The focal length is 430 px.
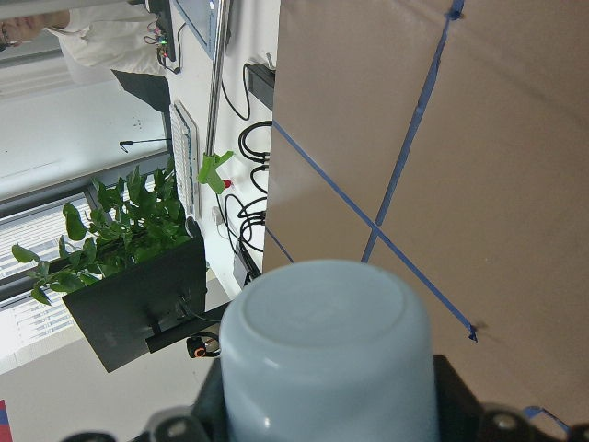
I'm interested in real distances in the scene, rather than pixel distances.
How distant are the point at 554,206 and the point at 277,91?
387mm

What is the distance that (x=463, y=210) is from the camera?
0.39 metres

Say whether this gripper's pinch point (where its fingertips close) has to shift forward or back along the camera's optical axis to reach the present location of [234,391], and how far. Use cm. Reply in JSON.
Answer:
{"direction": "back", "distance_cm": 4.9}

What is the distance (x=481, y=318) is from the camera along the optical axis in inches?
16.52

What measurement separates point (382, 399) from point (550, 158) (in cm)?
27.4

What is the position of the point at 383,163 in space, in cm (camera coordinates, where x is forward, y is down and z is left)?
(46.0, -6.2, -9.3)

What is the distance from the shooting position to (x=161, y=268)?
977 mm

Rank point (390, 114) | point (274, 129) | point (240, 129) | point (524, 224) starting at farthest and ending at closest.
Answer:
point (240, 129) → point (274, 129) → point (390, 114) → point (524, 224)

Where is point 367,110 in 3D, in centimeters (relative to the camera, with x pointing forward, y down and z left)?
(44.9, -11.6, -7.5)

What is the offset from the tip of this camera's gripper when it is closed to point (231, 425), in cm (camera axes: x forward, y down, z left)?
(-4.0, 0.0, 3.0)

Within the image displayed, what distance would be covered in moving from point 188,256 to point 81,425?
5.763 ft

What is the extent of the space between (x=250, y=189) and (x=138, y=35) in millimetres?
764

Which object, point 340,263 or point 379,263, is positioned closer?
point 340,263

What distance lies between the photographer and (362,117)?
0.46 m

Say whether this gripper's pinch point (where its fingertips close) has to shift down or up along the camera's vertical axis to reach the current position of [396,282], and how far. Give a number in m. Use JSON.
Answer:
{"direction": "up", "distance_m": 0.040}

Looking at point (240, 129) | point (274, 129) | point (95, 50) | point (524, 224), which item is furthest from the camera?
point (95, 50)

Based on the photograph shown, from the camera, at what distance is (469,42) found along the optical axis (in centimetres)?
32.5

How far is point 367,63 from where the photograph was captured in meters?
0.42

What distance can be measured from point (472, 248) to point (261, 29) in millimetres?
511

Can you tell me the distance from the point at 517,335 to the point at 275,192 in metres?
0.43

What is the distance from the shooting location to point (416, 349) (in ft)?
0.35

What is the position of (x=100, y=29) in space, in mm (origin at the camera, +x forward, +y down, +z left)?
(1331, -596, 610)

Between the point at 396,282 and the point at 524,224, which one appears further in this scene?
the point at 524,224

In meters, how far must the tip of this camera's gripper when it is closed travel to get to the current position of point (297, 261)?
0.58

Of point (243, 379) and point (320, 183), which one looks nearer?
point (243, 379)

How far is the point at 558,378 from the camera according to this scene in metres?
0.37

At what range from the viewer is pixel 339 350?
0.10 m
